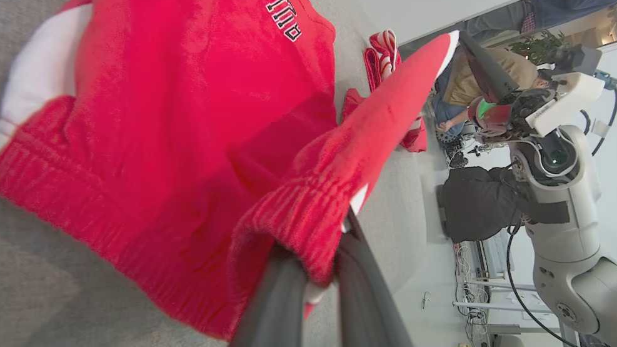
Of point (x=171, y=172) and point (x=440, y=309), the one sitting further away is point (x=440, y=309).
Between point (x=165, y=59) and point (x=58, y=150), the one more in the foreground is point (x=58, y=150).
Measured from the camera, the farther of point (x=454, y=278) and point (x=87, y=16) is point (x=454, y=278).
Point (x=472, y=174) sits 2527 mm from the camera.
